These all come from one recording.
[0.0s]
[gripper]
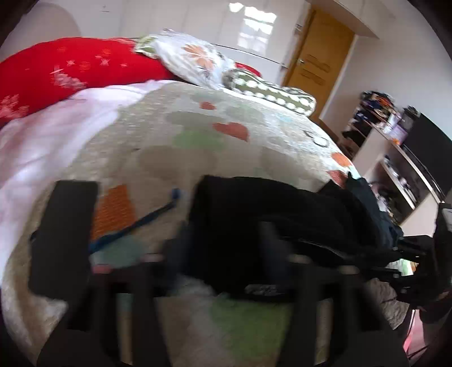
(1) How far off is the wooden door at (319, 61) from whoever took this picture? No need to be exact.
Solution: 206 cm.
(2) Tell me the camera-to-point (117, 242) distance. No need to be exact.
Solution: 15 cm.
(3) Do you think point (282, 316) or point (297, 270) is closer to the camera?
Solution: Point (297, 270).
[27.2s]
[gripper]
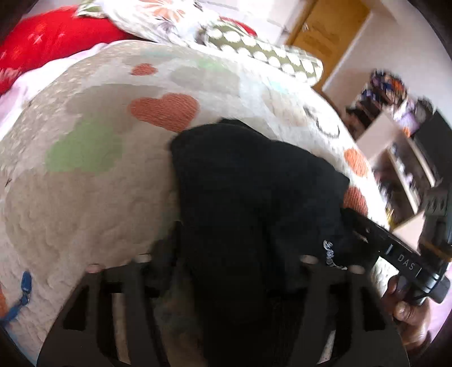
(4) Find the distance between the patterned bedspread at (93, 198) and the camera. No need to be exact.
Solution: 11 cm.
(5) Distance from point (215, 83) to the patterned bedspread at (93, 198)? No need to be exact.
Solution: 26 cm.
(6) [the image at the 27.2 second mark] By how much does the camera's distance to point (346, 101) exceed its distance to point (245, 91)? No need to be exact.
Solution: 160 cm.
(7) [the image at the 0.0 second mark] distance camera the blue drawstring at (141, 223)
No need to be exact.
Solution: 17 cm.
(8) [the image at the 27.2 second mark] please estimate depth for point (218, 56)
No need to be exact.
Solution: 36 cm.
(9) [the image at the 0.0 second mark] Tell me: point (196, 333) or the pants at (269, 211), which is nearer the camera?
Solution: Point (196, 333).
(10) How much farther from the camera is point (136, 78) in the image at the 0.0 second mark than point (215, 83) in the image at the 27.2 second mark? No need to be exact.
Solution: 25 cm.
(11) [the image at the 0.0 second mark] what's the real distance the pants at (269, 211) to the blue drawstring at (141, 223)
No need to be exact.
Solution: 14 cm.
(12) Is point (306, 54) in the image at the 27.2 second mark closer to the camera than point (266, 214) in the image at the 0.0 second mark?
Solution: No.
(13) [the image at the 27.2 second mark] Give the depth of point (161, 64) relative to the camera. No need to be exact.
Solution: 26 cm.
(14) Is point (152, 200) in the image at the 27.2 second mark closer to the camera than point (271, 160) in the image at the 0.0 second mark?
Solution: Yes.
